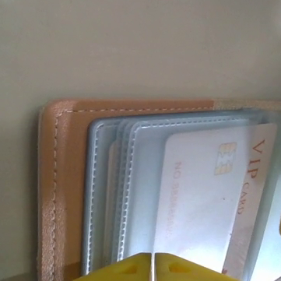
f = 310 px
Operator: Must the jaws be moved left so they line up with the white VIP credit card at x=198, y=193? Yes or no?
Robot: no
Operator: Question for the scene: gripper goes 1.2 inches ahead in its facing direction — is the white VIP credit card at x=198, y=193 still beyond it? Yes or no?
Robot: no
